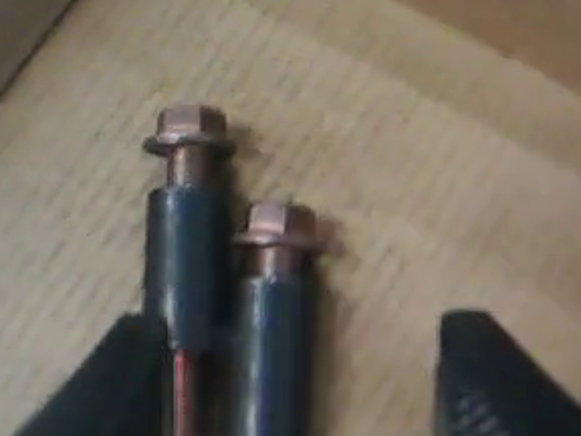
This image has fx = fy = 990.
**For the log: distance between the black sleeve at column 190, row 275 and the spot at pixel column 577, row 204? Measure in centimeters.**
Roughly 8.4 cm.

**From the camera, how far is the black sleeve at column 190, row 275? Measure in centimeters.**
Roughly 20.8 cm.

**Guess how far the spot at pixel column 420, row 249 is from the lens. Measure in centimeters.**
Roughly 21.7 cm.

